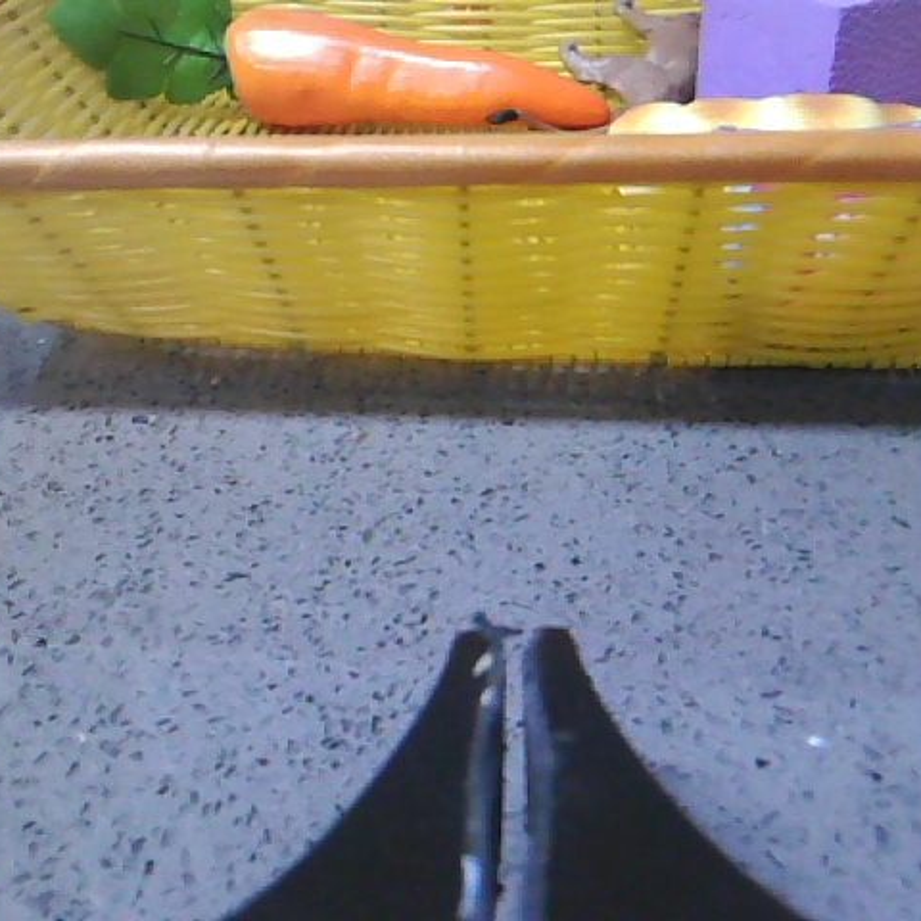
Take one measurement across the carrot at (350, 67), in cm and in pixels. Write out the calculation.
Physical size ≈ 12.0 cm
Opposite edges: (229, 67), (551, 69)
Apparent size = √((551 − 229)² + (69 − 67)²) = 322 px
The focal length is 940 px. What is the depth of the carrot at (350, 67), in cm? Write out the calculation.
Depth = focal length × physical size / apparent size = 940 × 12.0 / 322 = 35.0 cm
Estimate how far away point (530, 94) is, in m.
0.34
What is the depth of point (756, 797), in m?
0.15
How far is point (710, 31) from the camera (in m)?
0.33
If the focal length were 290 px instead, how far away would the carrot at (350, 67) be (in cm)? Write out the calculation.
Depth = focal length × physical size / apparent size = 290 × 12.0 / 322 = 10.8 cm
